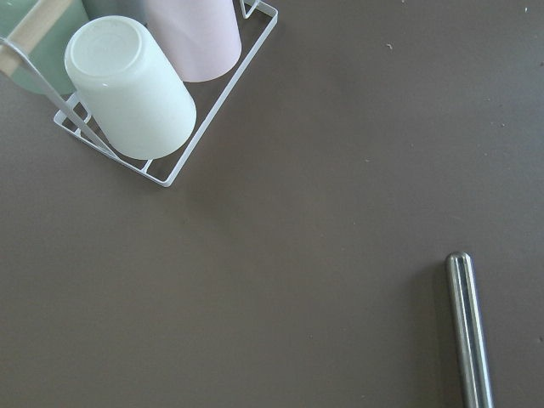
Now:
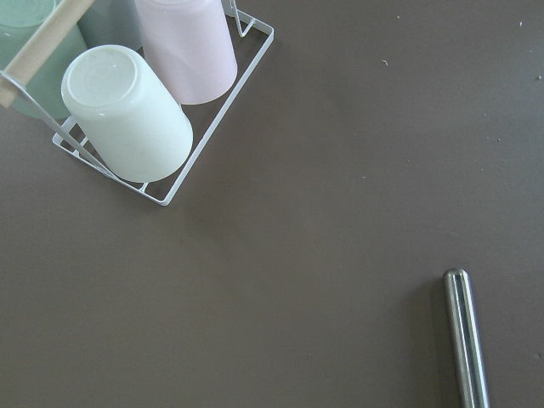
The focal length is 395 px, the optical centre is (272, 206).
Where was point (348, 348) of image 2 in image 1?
[350, 330]
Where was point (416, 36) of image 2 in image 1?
[421, 20]
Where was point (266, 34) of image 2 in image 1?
[270, 16]
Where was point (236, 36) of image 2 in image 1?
[240, 17]
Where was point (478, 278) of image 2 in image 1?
[481, 262]
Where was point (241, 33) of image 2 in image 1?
[245, 15]
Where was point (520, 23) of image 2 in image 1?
[525, 9]
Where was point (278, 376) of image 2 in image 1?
[279, 358]
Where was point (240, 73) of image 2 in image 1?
[244, 53]
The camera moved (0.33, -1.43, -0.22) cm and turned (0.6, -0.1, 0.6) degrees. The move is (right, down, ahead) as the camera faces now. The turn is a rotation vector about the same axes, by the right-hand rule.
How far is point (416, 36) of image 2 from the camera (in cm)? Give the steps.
In image 1: (421, 20)
Lens distortion: small
Corrected for the turn = (421, 20) rotated by (-0.6, 0.1, -0.6) degrees = (419, 23)
Disparity in y = 23 - 36 = -13 px
Pixels from centre = 23 - 206 = -183 px
Depth = (focal length * move down - pixels from centre * move ahead) / disparity = (395 * (-1.43) - (-183) * (-0.22)) / (-13) = (-564.85 - 40.26) / (-13) = -605.11 / (-13) = 46.5 cm
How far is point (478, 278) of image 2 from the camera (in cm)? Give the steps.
In image 1: (481, 262)
Lens distortion: small
Corrected for the turn = (481, 262) rotated by (-0.6, 0.1, -0.6) degrees = (483, 264)
Disparity in y = 264 - 278 = -14 px
Pixels from centre = 264 - 206 = 58 px
Depth = (focal length * move down - pixels from centre * move ahead) / disparity = (395 * (-1.43) - 58 * (-0.22)) / (-14) = (-564.85 - (-12.76)) / (-14) = -552.09 / (-14) = 39.4 cm
